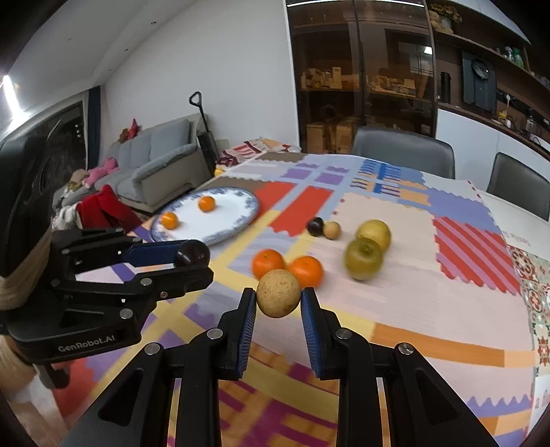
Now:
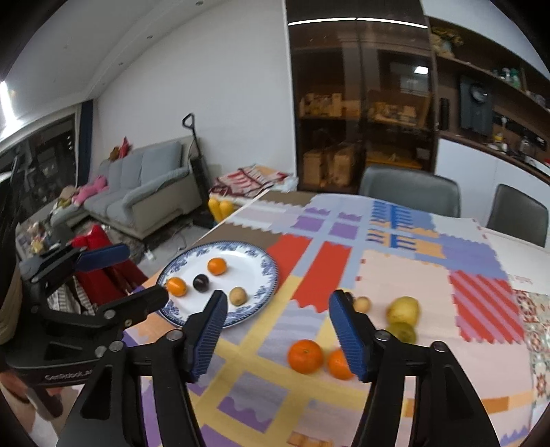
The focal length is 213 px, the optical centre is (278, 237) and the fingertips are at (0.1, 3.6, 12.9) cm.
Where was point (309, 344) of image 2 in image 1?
[271, 252]
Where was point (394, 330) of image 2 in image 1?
[357, 243]
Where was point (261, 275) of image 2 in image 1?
[243, 208]
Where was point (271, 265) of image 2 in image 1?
[254, 201]
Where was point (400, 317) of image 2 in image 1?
[366, 235]
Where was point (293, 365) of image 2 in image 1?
[254, 270]
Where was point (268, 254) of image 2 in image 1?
[253, 194]
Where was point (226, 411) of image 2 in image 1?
[190, 316]
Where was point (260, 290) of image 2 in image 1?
[240, 218]
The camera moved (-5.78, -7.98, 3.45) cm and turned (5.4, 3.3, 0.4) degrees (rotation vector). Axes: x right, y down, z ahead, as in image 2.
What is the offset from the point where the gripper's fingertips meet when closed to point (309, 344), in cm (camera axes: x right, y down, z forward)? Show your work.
In image 1: (271, 252)
Lens distortion: too large to triangulate
Depth ~ 21.4 cm
Right of the camera ~ 3.4 cm
Down from the camera ~ 12.0 cm
Offset = (right, down, depth) - fingertips = (3.4, 12.0, 21.4) - (0.1, 3.6, 12.9) = (3.3, 8.4, 8.5) cm
Between the fingers? no
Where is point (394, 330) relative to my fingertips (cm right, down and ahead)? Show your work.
In image 1: (357, 243)
Lens distortion: too large to triangulate
Depth ~ 20.1 cm
Right of the camera ~ 13.3 cm
Down from the camera ~ 10.7 cm
Offset = (right, down, depth) - fingertips = (13.3, 10.7, 20.1) - (0.1, 3.6, 12.9) = (13.2, 7.1, 7.2) cm
Between the fingers? no
